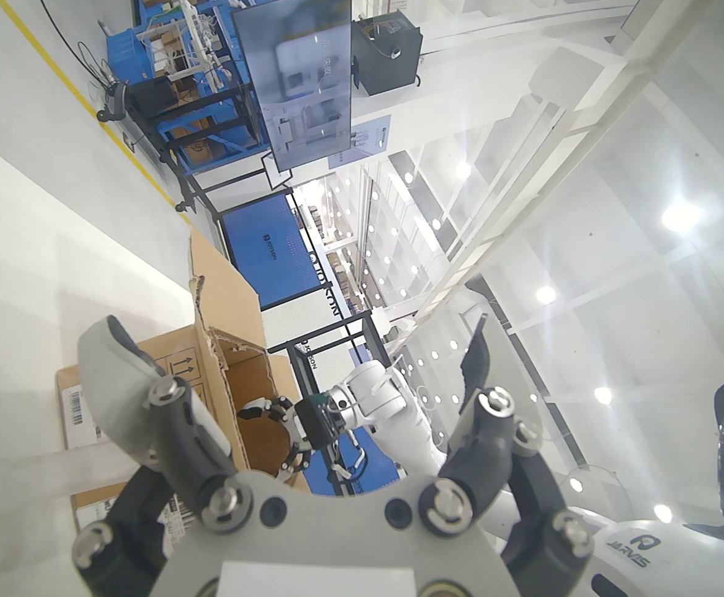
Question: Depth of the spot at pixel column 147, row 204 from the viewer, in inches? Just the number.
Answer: 80.7

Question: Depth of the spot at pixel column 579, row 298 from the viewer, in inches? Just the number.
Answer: 184.3

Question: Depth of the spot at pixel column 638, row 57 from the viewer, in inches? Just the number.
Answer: 132.9

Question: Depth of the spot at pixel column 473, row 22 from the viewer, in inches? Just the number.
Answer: 141.2

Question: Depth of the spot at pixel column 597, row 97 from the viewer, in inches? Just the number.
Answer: 148.7

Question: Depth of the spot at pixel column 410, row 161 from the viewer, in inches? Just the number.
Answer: 205.7

